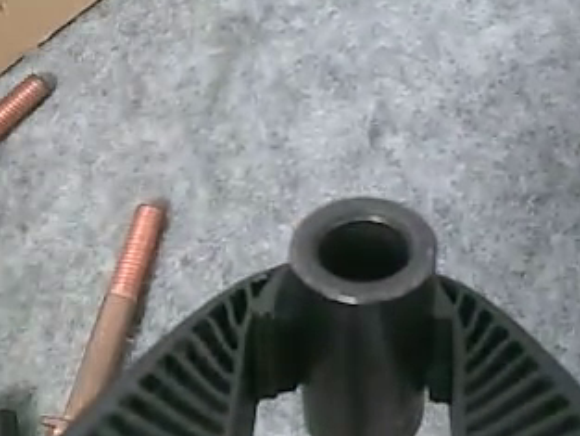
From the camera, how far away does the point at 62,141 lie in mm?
297

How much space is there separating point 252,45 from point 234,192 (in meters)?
0.052

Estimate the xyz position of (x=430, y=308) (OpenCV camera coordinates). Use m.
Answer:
(0.020, 0.013, 0.117)

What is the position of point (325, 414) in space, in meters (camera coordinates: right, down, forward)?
(0.005, 0.029, 0.129)

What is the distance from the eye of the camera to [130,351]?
0.262m

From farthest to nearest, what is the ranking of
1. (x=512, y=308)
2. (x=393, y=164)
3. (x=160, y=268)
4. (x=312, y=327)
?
(x=160, y=268), (x=393, y=164), (x=512, y=308), (x=312, y=327)

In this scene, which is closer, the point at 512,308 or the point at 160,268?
the point at 512,308

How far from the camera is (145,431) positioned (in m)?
0.096

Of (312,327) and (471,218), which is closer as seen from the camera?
(312,327)

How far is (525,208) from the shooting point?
0.747 feet

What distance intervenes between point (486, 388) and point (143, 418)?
40 millimetres

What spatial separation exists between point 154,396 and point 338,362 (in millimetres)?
27

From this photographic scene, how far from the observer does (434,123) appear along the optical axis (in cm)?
24.6

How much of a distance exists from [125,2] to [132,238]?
94mm

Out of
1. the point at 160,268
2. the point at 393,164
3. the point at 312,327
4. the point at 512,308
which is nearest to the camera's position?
the point at 312,327

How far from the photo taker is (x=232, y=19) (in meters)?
0.286

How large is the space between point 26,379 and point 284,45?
0.130 meters

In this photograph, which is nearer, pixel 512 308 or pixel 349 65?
pixel 512 308

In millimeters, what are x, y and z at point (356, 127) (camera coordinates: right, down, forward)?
(20, -28, 255)

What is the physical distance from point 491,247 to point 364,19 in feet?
0.289

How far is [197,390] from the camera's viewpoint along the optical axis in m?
0.105

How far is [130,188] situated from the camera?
0.280m

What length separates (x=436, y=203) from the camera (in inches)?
9.38
